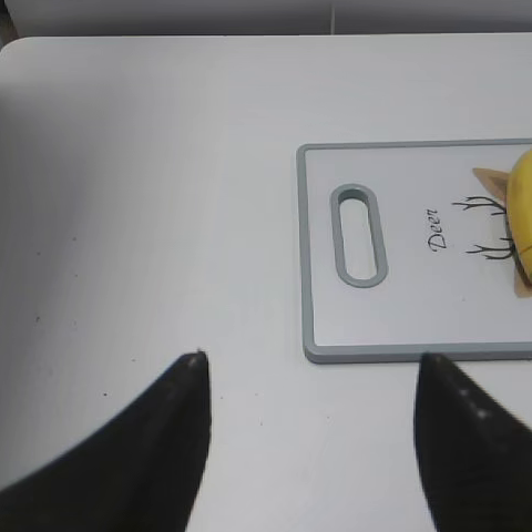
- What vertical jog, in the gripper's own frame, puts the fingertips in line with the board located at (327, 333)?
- Down by 120 mm.
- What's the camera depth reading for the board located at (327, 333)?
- About 387 mm.
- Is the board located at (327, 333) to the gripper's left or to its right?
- Right.
